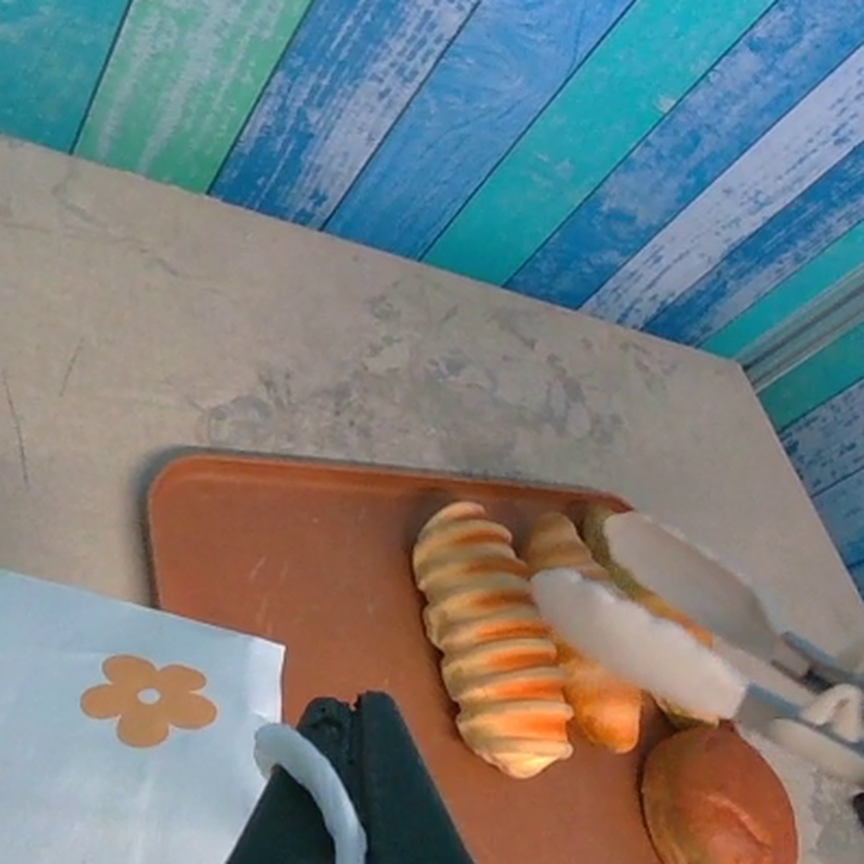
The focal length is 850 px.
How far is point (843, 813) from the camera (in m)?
0.575
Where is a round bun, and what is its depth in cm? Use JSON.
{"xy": [717, 813], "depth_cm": 44.4}
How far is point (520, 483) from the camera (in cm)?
55.9
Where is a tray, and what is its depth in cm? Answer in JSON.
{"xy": [276, 548], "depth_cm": 43.3}
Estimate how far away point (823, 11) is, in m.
0.571
